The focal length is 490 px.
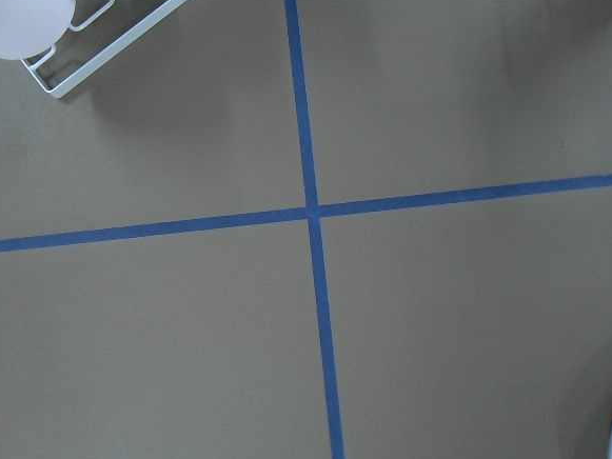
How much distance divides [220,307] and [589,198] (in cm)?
30.6

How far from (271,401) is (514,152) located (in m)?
0.278

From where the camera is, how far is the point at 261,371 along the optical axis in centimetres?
38.6

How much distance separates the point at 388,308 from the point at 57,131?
308mm

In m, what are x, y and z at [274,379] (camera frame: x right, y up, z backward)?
(-0.025, -0.118, -0.385)

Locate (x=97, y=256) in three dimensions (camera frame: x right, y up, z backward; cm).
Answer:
(-16.9, -2.2, -39.5)

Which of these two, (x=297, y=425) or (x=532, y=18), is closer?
(x=297, y=425)

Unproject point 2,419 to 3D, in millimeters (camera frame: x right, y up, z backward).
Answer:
(-243, -152, -385)

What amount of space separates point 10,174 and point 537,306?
440 millimetres

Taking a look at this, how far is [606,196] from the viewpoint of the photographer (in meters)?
0.393

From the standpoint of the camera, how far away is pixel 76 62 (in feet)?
1.335

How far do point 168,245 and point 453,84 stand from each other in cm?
26.7

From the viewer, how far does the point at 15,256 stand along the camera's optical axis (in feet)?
1.300

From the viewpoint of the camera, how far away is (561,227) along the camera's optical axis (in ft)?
1.284

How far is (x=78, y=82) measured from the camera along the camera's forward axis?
1.331 ft

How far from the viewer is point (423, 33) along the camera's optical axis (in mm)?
407

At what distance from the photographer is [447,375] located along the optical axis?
38.3cm

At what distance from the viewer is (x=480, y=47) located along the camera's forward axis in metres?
0.405

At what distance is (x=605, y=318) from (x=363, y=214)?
204 millimetres
